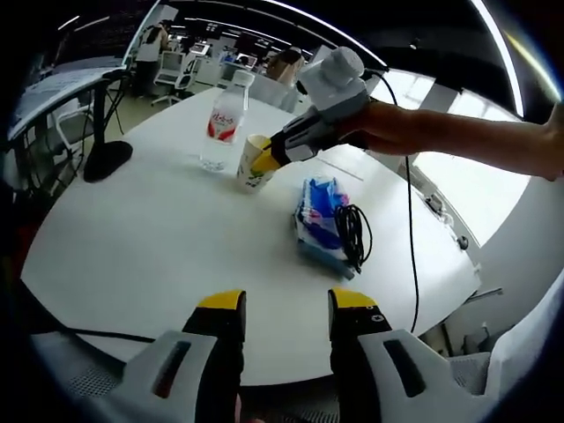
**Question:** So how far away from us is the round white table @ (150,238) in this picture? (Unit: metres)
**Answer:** Approx. 0.166 m.

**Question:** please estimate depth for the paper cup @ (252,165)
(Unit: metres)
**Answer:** Approx. 0.260 m.

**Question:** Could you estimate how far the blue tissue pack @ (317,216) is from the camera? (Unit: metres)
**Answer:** Approx. 0.307 m.

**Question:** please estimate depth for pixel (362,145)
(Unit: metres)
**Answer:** Approx. 0.213 m.

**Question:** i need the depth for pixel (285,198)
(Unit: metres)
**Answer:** Approx. 0.342 m.

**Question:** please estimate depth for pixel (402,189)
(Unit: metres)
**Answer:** Approx. 1.010 m.

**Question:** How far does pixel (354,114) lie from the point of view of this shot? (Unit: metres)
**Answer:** Approx. 0.174 m.

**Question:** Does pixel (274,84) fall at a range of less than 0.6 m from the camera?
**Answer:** No.

